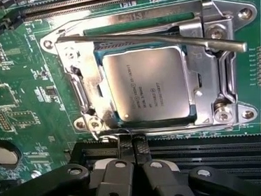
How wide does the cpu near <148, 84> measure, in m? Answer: 0.042
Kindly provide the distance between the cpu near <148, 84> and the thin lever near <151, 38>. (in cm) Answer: 2.4
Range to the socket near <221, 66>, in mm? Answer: 127
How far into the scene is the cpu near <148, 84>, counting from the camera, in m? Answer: 0.136
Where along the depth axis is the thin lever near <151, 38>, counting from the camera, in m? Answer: 0.126
